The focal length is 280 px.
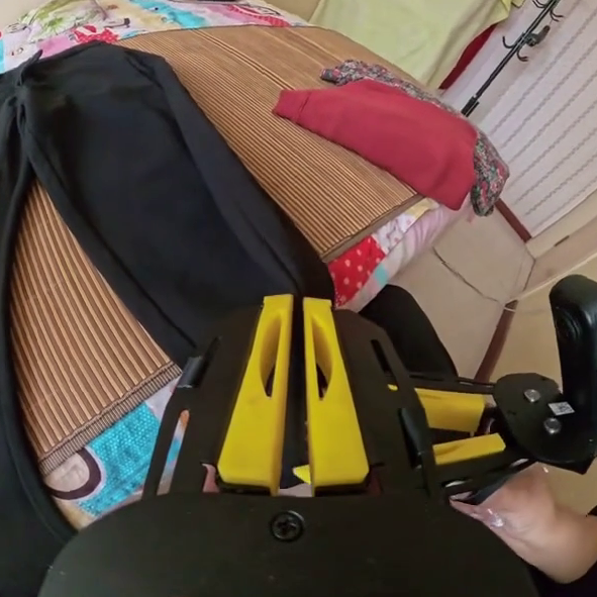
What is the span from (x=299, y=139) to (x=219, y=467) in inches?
18.60

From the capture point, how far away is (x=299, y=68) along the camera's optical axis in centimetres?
57.4

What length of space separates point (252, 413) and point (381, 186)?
17.57 inches

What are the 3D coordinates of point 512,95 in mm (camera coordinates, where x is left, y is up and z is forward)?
(-1521, 1462, 1373)

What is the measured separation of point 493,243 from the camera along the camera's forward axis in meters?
1.813

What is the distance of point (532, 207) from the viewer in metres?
1.848

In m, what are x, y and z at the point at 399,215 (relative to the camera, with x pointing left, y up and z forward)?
(-0.157, 0.130, 0.418)

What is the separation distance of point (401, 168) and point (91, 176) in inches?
19.02

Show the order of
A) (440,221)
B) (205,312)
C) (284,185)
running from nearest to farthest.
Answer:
(205,312) → (284,185) → (440,221)

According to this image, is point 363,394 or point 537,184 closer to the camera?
point 363,394

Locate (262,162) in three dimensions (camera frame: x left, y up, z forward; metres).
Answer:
(0.051, 0.192, 0.376)

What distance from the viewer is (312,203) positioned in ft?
1.197

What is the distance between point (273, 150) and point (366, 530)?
444mm

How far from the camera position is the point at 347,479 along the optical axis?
0.195ft

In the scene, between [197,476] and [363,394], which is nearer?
[197,476]

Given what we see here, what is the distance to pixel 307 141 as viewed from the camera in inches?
16.92

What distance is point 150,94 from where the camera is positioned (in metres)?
0.388

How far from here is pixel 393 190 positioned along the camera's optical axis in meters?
0.443

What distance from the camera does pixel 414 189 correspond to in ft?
1.542

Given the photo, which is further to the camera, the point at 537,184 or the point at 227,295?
the point at 537,184

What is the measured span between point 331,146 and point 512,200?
7.813 feet

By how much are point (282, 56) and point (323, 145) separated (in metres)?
0.421

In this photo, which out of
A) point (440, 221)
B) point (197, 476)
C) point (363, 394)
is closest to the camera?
point (197, 476)
